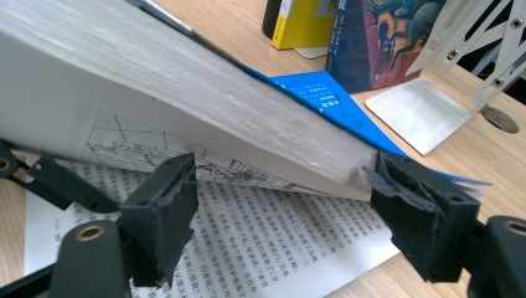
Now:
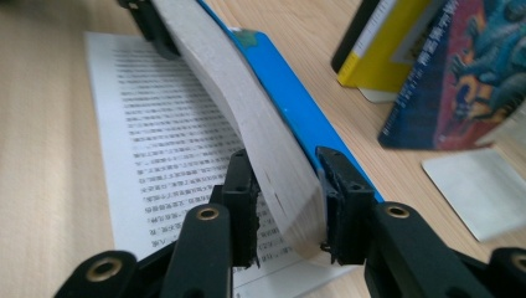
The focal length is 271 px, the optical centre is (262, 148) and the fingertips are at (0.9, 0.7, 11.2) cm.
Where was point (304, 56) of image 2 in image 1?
[235, 29]
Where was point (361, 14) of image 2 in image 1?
out of view
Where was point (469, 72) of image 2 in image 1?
[384, 10]
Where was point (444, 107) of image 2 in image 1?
[371, 47]
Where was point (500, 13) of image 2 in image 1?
out of view
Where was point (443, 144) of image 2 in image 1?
[379, 82]
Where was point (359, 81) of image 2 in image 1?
[292, 42]
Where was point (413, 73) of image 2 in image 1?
[337, 20]
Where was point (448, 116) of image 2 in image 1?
[376, 54]
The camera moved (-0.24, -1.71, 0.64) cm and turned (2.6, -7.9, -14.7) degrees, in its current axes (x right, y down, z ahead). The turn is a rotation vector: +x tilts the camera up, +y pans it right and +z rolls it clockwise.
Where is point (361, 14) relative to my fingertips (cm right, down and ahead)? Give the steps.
In image 1: out of view, so can't triangulate
Estimated depth ≈ 29.3 cm
Right of the camera ≈ 10.8 cm
Down from the camera ≈ -14.7 cm
From the fingertips = (right, down, depth) - fingertips = (10.8, -14.7, 29.3) - (0.9, 0.7, 11.2) = (9.9, -15.4, 18.1) cm
Would the fingertips close on that exact spot? no
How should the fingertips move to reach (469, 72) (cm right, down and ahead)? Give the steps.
In image 1: (384, 10)
Lens distortion: small
With the camera's turn undone = (384, 10) rotated by (-2.6, 7.9, 14.7) degrees = (461, 56)
Shift in y = 56 - 72 = -16 px
Pixels from centre = 56 - 148 = -92 px
Depth = (focal length · move down - pixels from centre · move ahead) / shift = (271 · (-1.71) - (-92) · 0.64) / (-16) = (-463.41 - (-58.88)) / (-16) = -404.53 / (-16) = 25.3 cm
Right of the camera ≈ 19.6 cm
Down from the camera ≈ -7.2 cm
From the fingertips = (right, down, depth) - fingertips = (19.6, -7.2, 25.3) - (0.9, 0.7, 11.2) = (18.7, -7.9, 14.1) cm
Would the fingertips close on that exact spot? no
